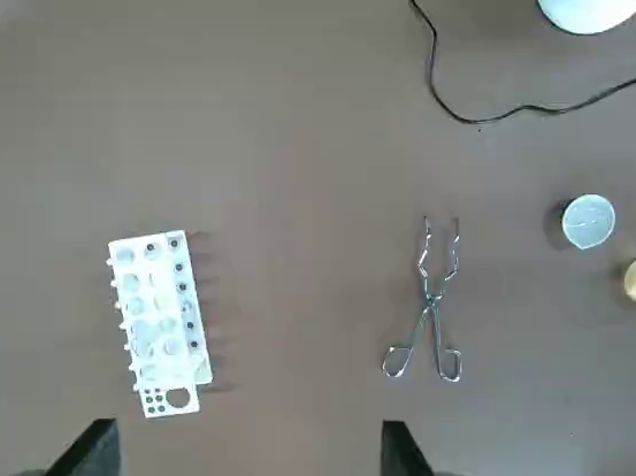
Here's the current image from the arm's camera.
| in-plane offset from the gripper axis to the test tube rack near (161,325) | 13.7 cm to the left / 5.1 cm down |
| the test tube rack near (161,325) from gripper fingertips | 40.5 cm |
